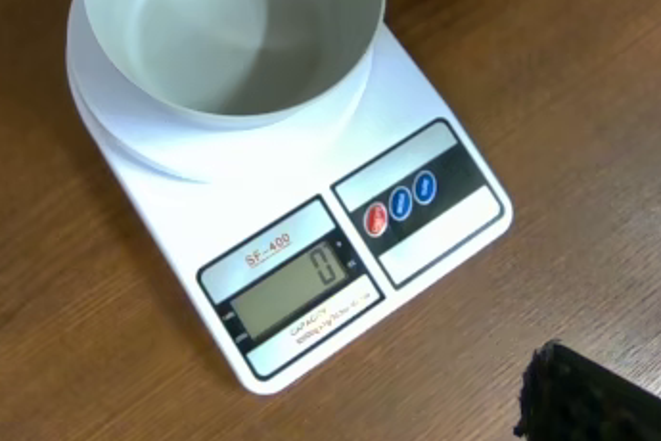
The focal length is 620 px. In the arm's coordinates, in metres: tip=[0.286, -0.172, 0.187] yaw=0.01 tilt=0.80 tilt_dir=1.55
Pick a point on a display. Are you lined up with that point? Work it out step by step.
Display: at (305, 278)
Spot straight below the gripper: (227, 376)
Offset right in the picture: about 0.034 m
Offset up in the picture: about 0.041 m
Picture right, in the arm's axes = (cos(yaw), sin(yaw)) = (cos(0.01), sin(0.01)) = (1.000, 0.010)
Picture up, in the arm's axes = (-sin(yaw), cos(yaw)) = (-0.010, 1.000)
Move = offset right * picture right + offset up * picture up = 0.034 * (1.000, 0.010) + 0.041 * (-0.010, 1.000) = (0.034, 0.041) m
New position = tip + move = (0.286, -0.172) + (0.034, 0.041) = (0.320, -0.131) m
Distance to move = sqrt(0.034^2 + 0.041^2) = 0.053 m
Lined up (within 0.02 m)? 0.053 >= 0.02, so no
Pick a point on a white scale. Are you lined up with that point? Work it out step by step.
White scale: at (317, 211)
Spot straight below the gripper: (227, 376)
Offset right in the picture: about 0.040 m
Offset up in the picture: about 0.071 m
Picture right, in the arm's axes = (cos(yaw), sin(yaw)) = (cos(0.01), sin(0.01)) = (1.000, 0.010)
Picture up, in the arm's axes = (-sin(yaw), cos(yaw)) = (-0.010, 1.000)
Move = offset right * picture right + offset up * picture up = 0.040 * (1.000, 0.010) + 0.071 * (-0.010, 1.000) = (0.039, 0.071) m
New position = tip + move = (0.286, -0.172) + (0.039, 0.071) = (0.325, -0.101) m
Distance to move = sqrt(0.039^2 + 0.071^2) = 0.081 m
Lined up (within 0.02 m)? 0.081 >= 0.02, so no
